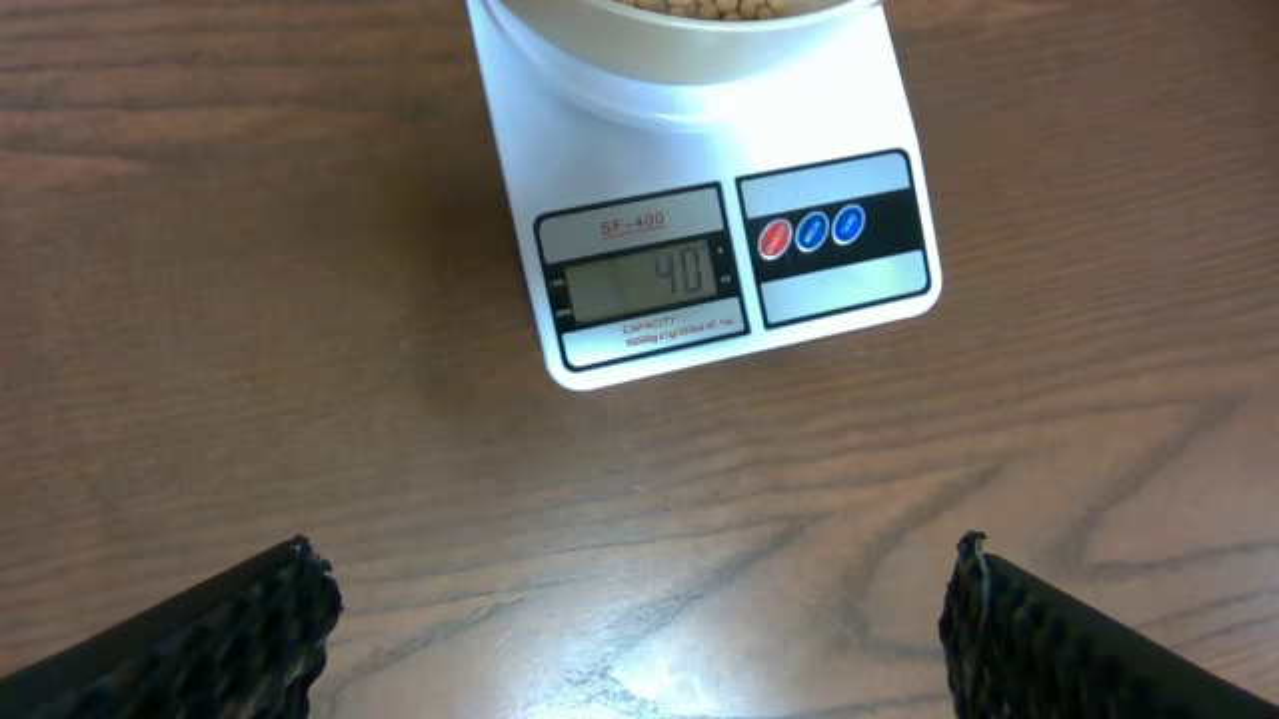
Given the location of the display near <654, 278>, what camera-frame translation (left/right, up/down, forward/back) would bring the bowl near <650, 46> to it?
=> right: 0.1 inches; down: 2.0 inches; forward: 2.5 inches
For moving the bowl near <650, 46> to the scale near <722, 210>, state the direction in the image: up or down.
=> down
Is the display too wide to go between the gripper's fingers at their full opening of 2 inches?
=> no
